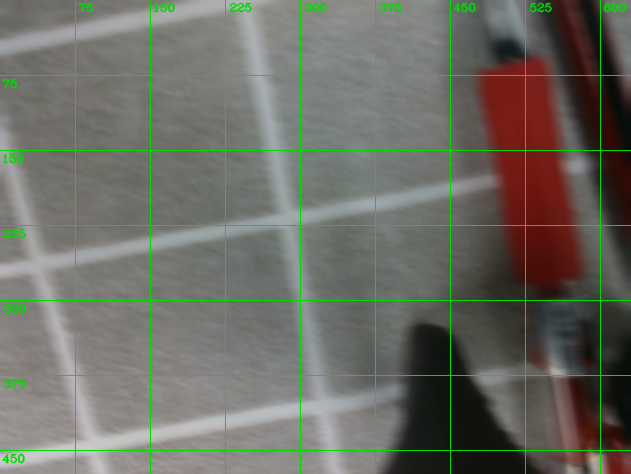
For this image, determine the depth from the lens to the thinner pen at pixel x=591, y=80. 10.4 centimeters or so.
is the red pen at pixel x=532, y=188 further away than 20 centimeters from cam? No.
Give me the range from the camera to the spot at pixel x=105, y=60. It's 10.5 centimeters away.
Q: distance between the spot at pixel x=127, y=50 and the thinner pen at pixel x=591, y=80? I'd say 8.1 centimeters.
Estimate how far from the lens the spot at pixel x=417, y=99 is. Looks like 10.7 centimeters.
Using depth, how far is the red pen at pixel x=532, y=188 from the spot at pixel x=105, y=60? I get 7.7 centimeters.
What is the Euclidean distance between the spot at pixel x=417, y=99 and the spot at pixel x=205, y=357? 6.3 centimeters or so.
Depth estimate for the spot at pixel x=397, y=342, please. Approximately 11.7 centimeters.
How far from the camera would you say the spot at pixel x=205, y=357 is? Close to 11.8 centimeters.
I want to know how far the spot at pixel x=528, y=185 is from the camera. Estimated at 10.1 centimeters.
